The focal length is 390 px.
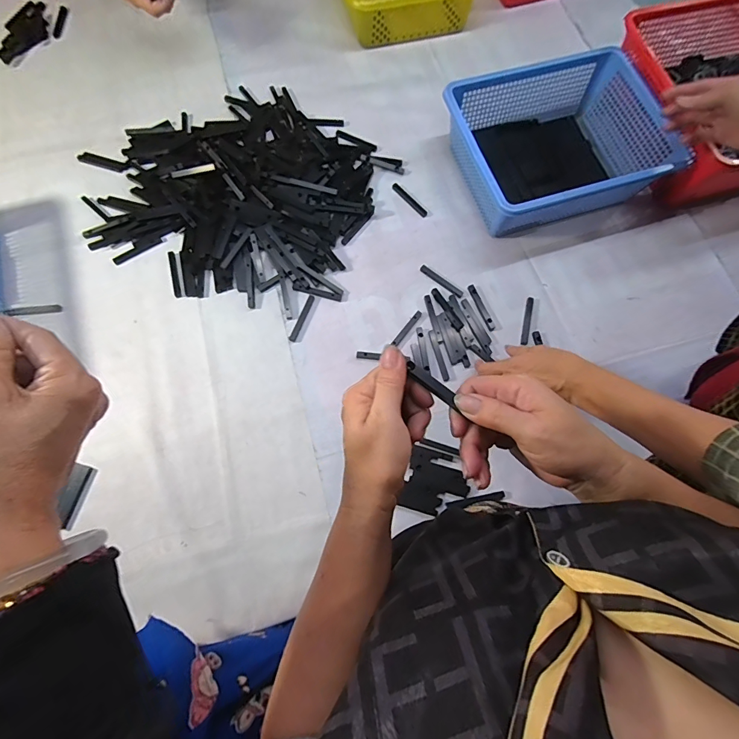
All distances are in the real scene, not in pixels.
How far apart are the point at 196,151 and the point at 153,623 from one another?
67.3 centimetres

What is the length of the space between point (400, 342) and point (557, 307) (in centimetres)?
24.9

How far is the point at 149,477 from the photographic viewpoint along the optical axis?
20.18 inches

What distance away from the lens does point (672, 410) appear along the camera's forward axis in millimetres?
347

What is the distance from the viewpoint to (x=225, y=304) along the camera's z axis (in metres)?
0.584

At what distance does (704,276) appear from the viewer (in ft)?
2.045

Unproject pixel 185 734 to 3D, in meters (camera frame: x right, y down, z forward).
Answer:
(-0.149, 0.296, 0.316)

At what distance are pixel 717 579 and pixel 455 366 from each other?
1.269 feet

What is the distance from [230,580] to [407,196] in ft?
2.014

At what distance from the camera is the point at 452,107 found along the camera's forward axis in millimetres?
575

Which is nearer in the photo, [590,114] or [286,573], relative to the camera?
[286,573]

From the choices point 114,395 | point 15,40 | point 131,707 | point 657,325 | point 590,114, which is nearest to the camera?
point 131,707

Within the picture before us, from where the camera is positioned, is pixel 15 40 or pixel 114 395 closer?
pixel 114 395

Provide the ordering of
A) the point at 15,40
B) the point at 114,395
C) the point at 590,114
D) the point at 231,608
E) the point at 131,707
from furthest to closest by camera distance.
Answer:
the point at 15,40 > the point at 590,114 > the point at 114,395 > the point at 231,608 > the point at 131,707

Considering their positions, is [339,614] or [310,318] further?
[310,318]

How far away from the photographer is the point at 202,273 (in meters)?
0.588

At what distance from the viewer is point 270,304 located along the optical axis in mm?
584

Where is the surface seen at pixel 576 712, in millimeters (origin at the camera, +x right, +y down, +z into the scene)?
(82, 136, 155)

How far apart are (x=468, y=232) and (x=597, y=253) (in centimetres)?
20.5

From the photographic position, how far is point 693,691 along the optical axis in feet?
0.559

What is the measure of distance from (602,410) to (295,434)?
36.9cm

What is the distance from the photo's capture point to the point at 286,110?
0.692 meters

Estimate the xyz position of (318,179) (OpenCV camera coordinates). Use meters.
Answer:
(-0.082, -0.306, 0.628)
